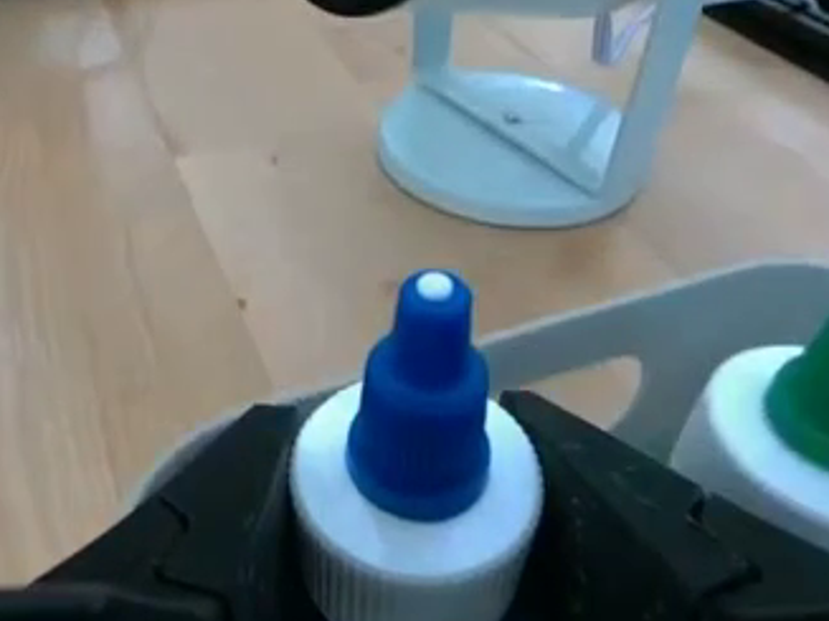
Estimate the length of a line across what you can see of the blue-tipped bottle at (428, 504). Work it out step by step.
Physical span ≈ 2.5 cm
Edge pixels: (294, 500), (540, 508)
Span in pixels = √((540 - 294)² + (508 - 500)²) = 246 px
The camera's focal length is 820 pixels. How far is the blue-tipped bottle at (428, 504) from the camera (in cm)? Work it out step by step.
Depth = focal length × physical span / span in pixels = 820 × 2.5 / 246 = 8.3 cm
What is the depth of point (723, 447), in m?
0.093
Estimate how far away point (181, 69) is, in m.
0.387
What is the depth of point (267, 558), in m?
0.076
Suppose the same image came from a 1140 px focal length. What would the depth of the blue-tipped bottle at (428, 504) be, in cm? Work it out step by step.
Depth = focal length × physical span / span in pixels = 1140 × 2.5 / 246 = 11.6 cm
